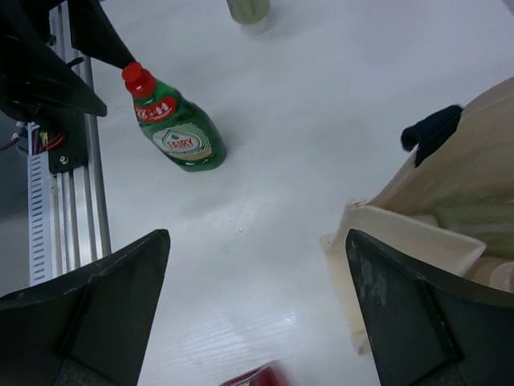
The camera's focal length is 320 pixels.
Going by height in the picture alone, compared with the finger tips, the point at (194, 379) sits lower.
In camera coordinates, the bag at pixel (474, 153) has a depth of 29 centimetres.
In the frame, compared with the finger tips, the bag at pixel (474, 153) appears higher.
